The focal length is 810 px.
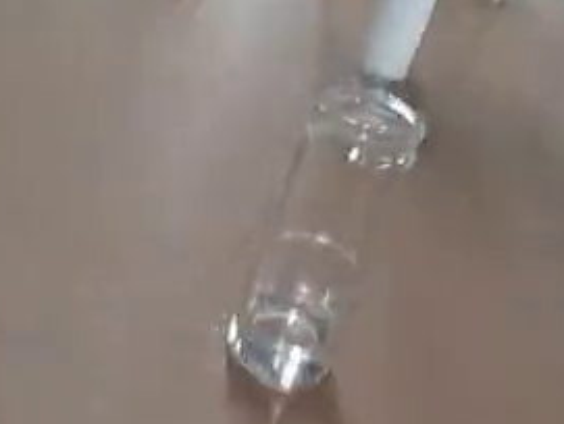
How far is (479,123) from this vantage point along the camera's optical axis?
2.793ft

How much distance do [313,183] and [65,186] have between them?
0.225 metres

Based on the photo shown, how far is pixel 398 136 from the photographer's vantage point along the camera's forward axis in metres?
0.356

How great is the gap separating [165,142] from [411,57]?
35.8cm

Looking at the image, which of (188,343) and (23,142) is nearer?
(188,343)

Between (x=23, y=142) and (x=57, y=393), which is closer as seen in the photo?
(x=57, y=393)

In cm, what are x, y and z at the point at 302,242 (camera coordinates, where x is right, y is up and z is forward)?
(1.0, -1.5, 38.6)

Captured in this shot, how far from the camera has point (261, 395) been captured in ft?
1.397

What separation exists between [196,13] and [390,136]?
565 mm

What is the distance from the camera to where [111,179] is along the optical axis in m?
0.557

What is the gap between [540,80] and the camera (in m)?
1.033

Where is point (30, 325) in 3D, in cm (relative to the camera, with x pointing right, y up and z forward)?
(-13.2, -6.0, 41.9)

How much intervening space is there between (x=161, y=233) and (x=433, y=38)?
63.3 centimetres

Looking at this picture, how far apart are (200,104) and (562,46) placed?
71.2 cm

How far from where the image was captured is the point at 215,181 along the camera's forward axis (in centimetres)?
59.5

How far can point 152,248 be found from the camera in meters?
0.507

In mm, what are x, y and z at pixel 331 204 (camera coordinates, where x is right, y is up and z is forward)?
(23, 3, 372)

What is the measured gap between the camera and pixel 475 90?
0.933 metres

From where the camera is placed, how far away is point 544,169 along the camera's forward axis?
0.801m

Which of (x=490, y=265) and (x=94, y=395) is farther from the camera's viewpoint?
(x=490, y=265)

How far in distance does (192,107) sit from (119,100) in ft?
0.203

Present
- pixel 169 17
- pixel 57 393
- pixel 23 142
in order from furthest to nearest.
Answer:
1. pixel 169 17
2. pixel 23 142
3. pixel 57 393

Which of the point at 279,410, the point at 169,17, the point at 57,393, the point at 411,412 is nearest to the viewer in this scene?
the point at 57,393
